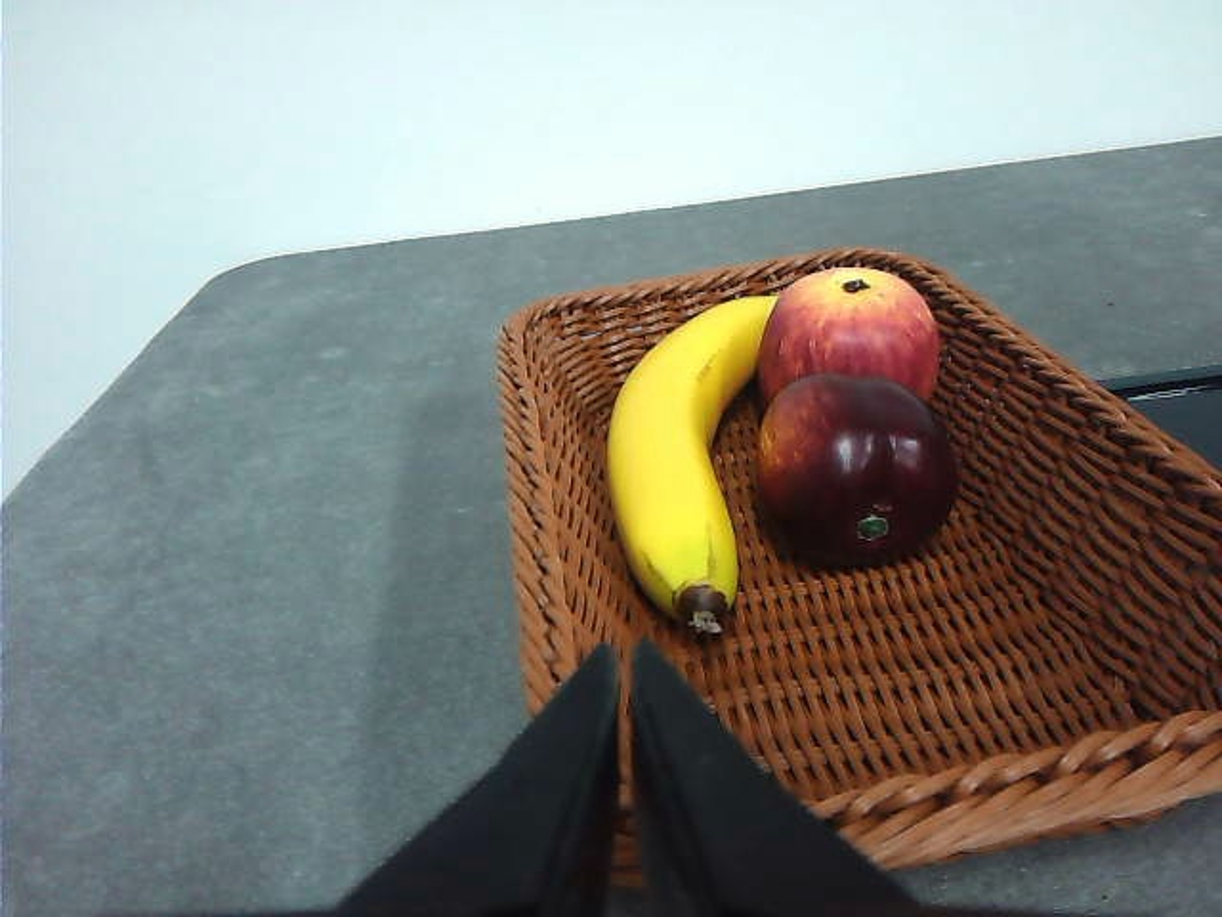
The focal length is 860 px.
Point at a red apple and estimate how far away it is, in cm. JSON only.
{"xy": [850, 329], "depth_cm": 31.6}
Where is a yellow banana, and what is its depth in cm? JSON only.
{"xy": [671, 459], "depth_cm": 29.2}
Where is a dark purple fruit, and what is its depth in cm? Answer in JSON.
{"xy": [854, 467], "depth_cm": 27.1}
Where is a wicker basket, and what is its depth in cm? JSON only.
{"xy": [1072, 574], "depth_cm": 27.2}
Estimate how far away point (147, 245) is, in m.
0.675
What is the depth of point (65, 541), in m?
0.372
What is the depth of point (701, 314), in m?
0.378
